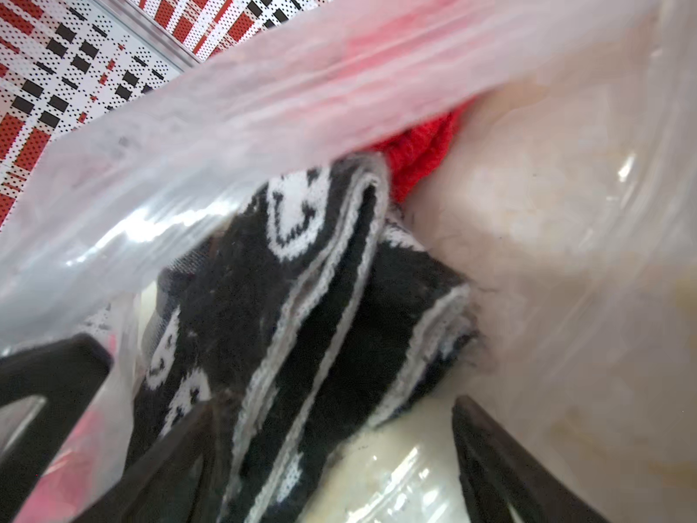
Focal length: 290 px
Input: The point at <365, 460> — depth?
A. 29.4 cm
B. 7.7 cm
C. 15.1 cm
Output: C
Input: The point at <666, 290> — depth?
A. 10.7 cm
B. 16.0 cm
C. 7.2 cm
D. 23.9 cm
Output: A
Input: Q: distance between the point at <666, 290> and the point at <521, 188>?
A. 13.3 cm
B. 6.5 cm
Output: B
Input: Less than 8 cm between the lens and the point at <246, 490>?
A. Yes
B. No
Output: B
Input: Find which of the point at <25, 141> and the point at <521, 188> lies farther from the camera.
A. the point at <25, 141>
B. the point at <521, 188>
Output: A
